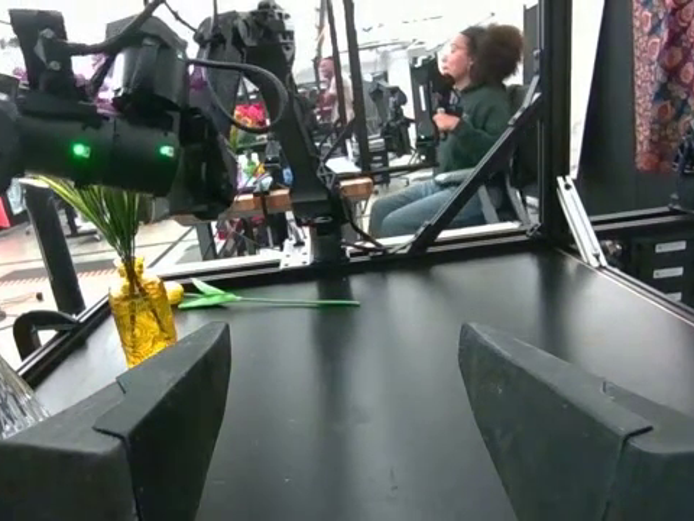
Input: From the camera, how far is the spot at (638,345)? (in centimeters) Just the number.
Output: 46.7
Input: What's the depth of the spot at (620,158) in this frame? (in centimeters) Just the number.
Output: 299.3
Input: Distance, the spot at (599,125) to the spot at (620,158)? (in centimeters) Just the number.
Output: 28.2
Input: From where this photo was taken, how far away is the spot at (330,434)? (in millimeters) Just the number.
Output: 385
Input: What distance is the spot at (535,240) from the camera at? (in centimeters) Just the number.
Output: 77.6
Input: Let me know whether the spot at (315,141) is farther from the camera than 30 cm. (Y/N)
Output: Y
